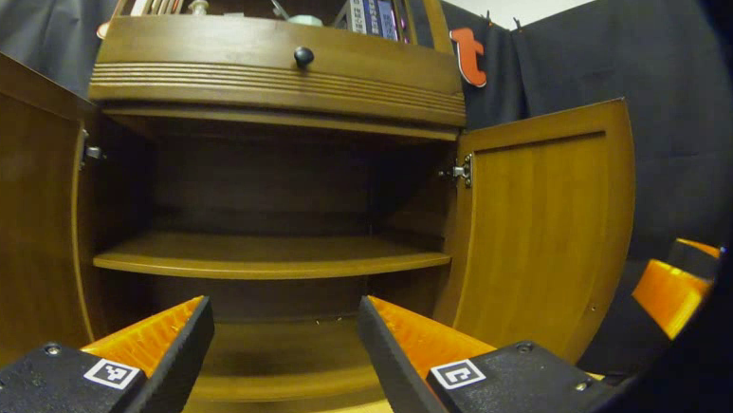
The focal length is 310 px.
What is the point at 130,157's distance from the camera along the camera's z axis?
377mm

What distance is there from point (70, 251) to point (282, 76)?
341mm

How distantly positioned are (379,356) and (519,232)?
29.2 cm

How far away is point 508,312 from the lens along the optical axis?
0.34 metres

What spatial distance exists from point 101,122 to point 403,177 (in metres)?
0.53

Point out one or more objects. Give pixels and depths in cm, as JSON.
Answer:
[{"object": "brown wooden shoe cabinet", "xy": [281, 83], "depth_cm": 31.6}, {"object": "inner shelf", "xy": [269, 255], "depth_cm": 43.0}]

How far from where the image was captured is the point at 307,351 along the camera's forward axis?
55.0cm

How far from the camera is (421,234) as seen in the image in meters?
0.55

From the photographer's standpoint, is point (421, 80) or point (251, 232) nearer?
point (421, 80)

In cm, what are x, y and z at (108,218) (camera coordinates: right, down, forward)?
(-34.4, 3.5, 30.5)

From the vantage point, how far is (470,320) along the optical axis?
402 mm

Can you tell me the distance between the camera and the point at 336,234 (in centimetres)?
67.3

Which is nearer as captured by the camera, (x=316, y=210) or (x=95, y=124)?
(x=95, y=124)

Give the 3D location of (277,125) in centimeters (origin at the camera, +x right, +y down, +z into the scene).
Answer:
(-10.9, -11.4, 35.3)

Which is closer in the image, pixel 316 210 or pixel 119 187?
pixel 119 187

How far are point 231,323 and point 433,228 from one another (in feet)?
1.67

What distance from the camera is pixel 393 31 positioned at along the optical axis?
1.942 ft

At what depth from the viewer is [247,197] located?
24.21 inches
